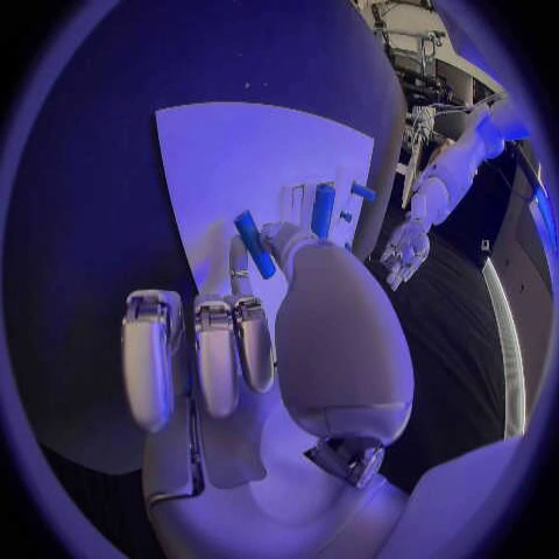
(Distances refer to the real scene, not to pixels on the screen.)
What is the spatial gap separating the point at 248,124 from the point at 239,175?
0.122ft

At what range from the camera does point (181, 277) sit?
0.123 metres

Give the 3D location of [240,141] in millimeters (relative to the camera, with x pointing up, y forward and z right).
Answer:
(90, 109, -29)

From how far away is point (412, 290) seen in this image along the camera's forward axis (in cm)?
96.1

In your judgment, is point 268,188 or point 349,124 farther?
point 349,124

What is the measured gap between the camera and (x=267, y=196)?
0.152 meters

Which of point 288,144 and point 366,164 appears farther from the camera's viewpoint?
point 366,164

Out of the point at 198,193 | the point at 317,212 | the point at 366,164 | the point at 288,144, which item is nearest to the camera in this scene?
the point at 198,193

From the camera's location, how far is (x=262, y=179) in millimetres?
140

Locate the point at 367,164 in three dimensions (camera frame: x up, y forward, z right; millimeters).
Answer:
(201, 279, 202)

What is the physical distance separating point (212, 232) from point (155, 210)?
5.0 cm

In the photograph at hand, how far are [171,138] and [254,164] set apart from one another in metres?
0.073

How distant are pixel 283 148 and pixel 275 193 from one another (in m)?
0.040

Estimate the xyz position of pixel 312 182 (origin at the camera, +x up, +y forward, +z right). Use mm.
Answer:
(100, 187, 48)

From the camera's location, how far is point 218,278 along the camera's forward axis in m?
0.151

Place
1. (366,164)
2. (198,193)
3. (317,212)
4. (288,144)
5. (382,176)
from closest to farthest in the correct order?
(198,193), (288,144), (317,212), (366,164), (382,176)

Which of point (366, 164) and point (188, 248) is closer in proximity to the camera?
point (188, 248)

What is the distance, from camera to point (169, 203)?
9.3cm

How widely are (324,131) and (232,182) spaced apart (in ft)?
0.454

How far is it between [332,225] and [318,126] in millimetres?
138

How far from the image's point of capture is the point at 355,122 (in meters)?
0.198

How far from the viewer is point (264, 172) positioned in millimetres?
138

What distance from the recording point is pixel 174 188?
9.0cm
